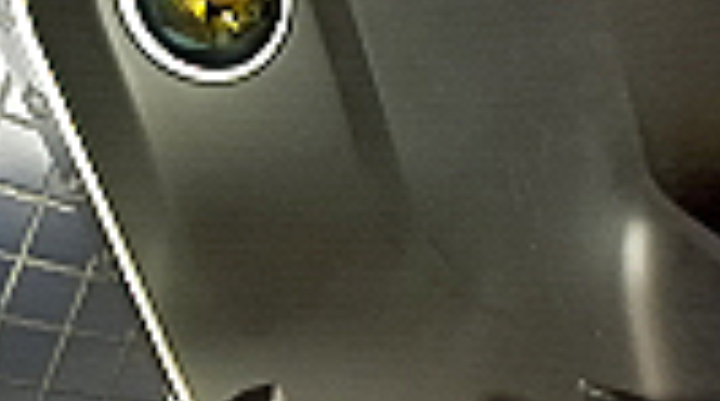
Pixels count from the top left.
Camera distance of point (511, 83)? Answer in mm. 218
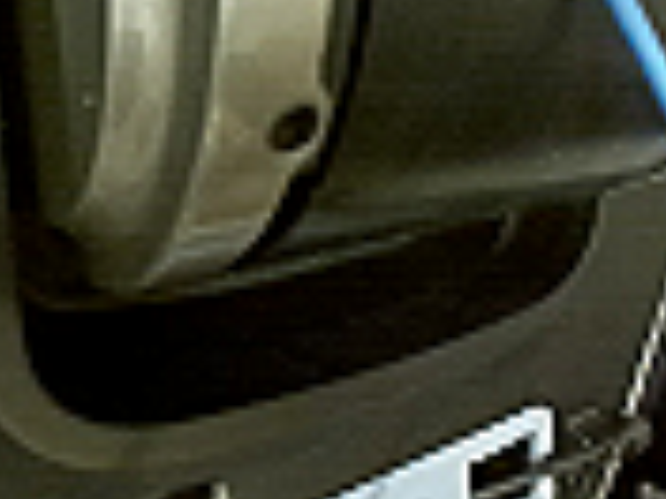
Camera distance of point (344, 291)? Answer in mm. 233
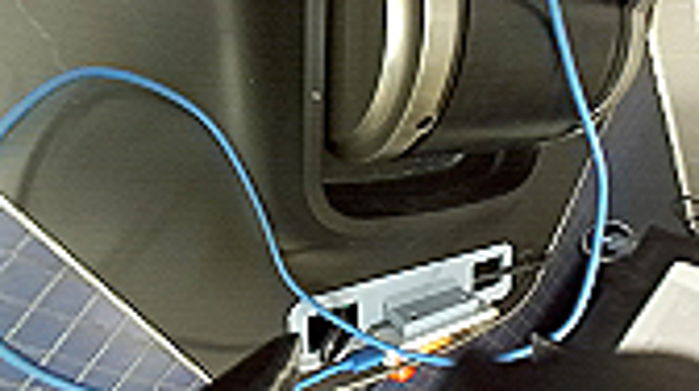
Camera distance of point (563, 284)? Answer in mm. 1098
